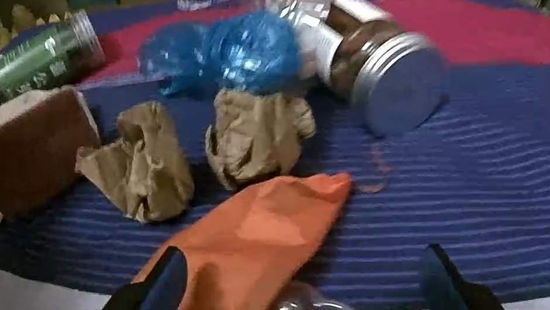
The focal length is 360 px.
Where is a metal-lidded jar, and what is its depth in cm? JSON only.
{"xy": [386, 70], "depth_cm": 16.4}
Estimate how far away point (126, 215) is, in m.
0.165
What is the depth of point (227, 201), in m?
0.161
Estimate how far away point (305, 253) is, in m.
0.131
